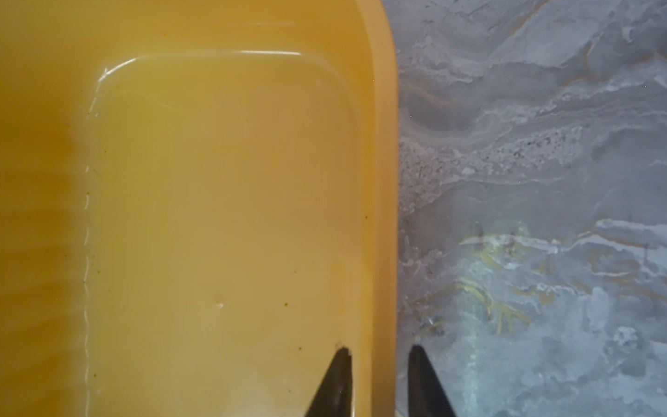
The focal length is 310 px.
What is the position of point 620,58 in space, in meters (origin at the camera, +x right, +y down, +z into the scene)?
(0.122, -0.060, 0.114)

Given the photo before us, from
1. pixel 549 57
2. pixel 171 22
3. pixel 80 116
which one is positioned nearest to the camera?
pixel 549 57

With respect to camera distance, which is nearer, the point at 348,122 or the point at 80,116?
the point at 348,122

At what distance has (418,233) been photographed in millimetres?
137

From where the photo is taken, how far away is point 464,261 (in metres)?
0.13

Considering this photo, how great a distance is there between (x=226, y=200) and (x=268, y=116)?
4.1 centimetres

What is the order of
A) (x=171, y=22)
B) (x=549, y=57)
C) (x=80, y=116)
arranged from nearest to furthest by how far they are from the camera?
(x=549, y=57)
(x=171, y=22)
(x=80, y=116)

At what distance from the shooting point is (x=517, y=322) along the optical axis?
130 mm

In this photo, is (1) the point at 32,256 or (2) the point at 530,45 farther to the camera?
(1) the point at 32,256

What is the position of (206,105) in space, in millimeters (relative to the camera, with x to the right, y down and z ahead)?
(-57, -45, 152)

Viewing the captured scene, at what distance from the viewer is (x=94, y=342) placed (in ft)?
0.56

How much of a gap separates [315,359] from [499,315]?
8.5cm

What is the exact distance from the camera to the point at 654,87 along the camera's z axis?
11.1cm

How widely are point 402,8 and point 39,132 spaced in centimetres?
16.4

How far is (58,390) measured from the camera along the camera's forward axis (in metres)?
0.17

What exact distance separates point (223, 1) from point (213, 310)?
12.4 cm

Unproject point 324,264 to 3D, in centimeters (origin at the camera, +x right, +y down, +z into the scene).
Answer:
(-0.3, 2.3, 14.5)

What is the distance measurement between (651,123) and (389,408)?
0.486ft

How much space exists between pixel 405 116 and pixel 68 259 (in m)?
0.17

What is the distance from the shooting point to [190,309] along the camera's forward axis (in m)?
0.16

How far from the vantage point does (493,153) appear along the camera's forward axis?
128 millimetres

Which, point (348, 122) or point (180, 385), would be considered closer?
point (348, 122)

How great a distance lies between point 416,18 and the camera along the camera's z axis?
0.432 feet
